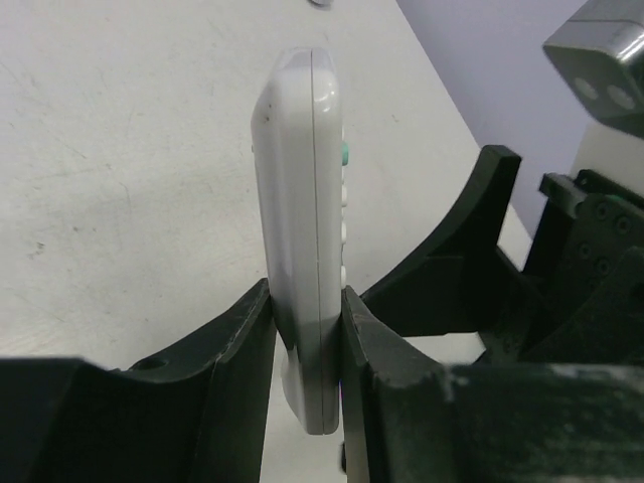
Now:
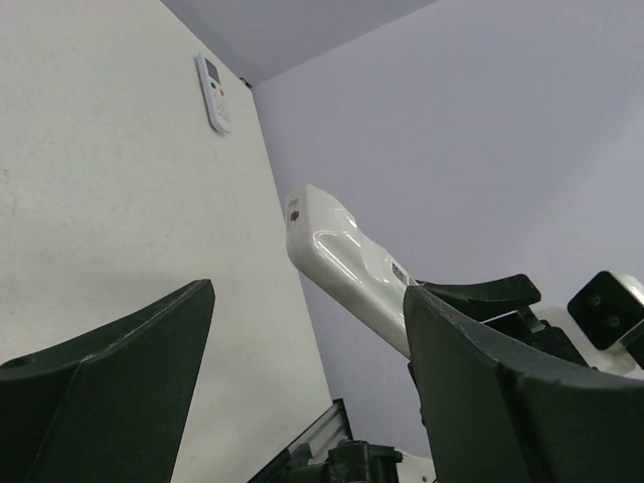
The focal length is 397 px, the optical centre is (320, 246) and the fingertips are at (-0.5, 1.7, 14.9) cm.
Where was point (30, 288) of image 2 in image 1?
[169, 267]
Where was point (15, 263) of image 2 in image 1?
[147, 250]
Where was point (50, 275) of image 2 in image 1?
[183, 248]
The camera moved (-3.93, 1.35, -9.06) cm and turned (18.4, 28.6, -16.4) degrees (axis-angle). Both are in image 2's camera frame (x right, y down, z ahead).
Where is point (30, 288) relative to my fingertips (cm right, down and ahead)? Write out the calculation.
Same point in image 1: (169, 267)
Lens distortion: small
Corrected for the turn = (169, 267) rotated by (-18.4, -28.6, 16.4) degrees = (-191, 336)
Disparity in x = -191 − 30 = -221 px
Pixels from centre = -191 − 320 = -511 px
Depth = (focal length × move right − pixels from centre × move ahead) ÷ disparity = (397 × (-3.93) − (-511) × (-9.06)) ÷ (-221) = (-1560.21 − 4629.66) ÷ (-221) = -6189.87 ÷ (-221) = 28.0 cm
Right of the camera ≈ -20.7 cm
Down from the camera ≈ 3.0 cm
Offset = (right, down, depth) − fingertips = (-20.7, 3.0, 28.0) − (-0.5, 1.7, 14.9) = (-20.2, 1.3, 13.1) cm
Between the fingers? no
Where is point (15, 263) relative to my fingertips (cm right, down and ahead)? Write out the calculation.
Same point in image 1: (147, 250)
Lens distortion: small
Corrected for the turn = (147, 250) rotated by (-18.4, -28.6, 16.4) degrees = (-220, 301)
Disparity in x = -220 − 15 = -235 px
Pixels from centre = -220 − 320 = -540 px
Depth = (focal length × move right − pixels from centre × move ahead) ÷ disparity = (397 × (-3.93) − (-540) × (-9.06)) ÷ (-235) = (-1560.21 − 4892.4) ÷ (-235) = -6452.61 ÷ (-235) = 27.5 cm
Right of the camera ≈ -21.4 cm
Down from the camera ≈ 1.2 cm
Offset = (right, down, depth) − fingertips = (-21.4, 1.2, 27.5) − (-0.5, 1.7, 14.9) = (-20.9, -0.5, 12.6) cm
Between the fingers? no
